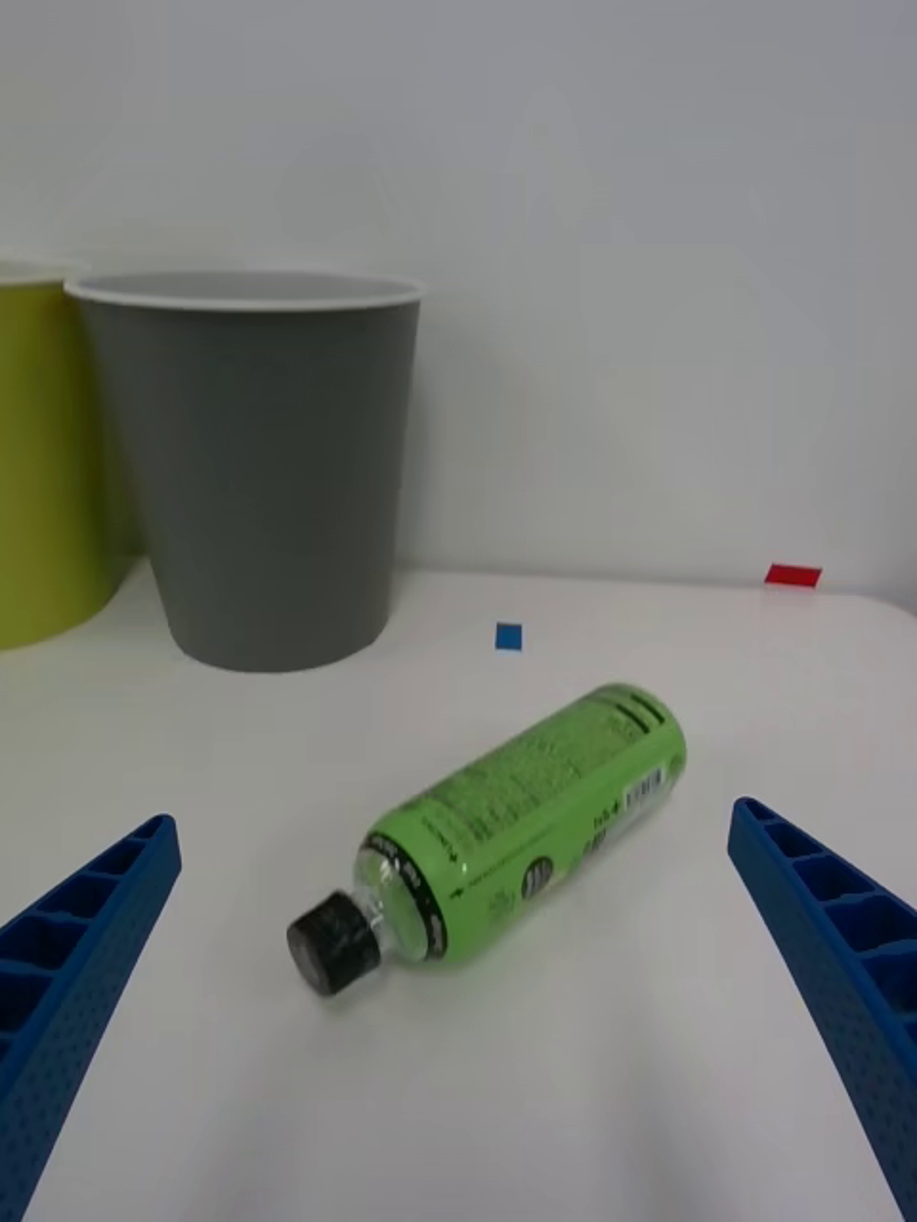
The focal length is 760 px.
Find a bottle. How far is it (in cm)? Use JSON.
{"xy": [447, 871], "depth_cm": 28.0}
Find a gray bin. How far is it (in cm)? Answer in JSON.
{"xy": [262, 455], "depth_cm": 41.0}
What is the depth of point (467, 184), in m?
0.504
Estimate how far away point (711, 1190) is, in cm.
24.0
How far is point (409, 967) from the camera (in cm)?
30.7
